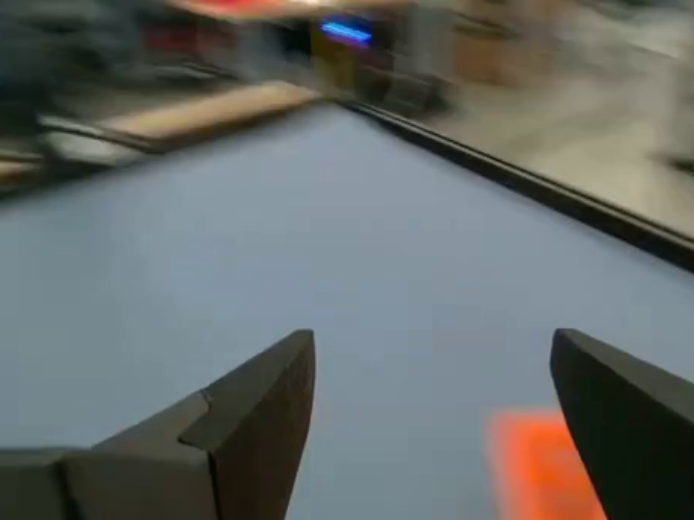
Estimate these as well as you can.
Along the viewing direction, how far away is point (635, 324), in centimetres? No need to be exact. About 30 centimetres
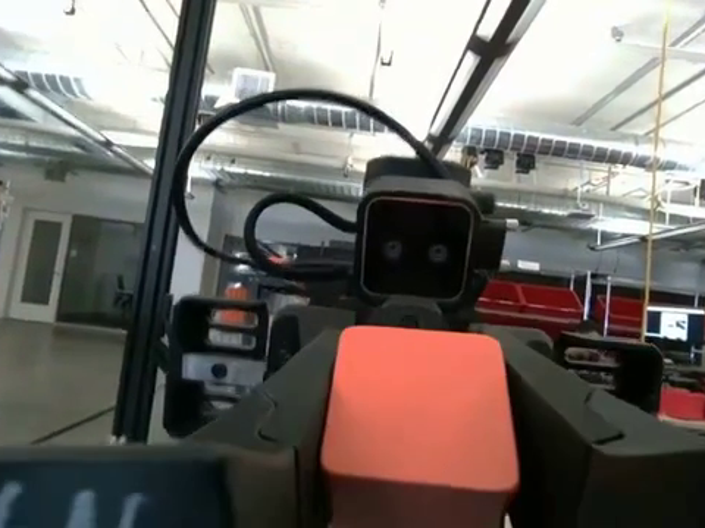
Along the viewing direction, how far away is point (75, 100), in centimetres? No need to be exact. About 405 centimetres
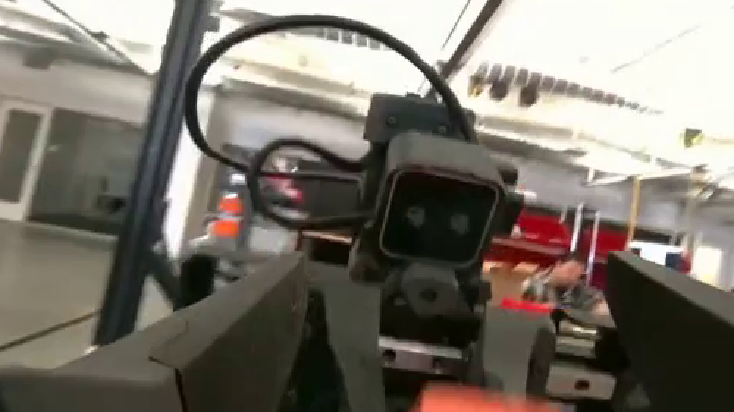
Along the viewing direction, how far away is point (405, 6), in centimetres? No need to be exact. About 320 centimetres
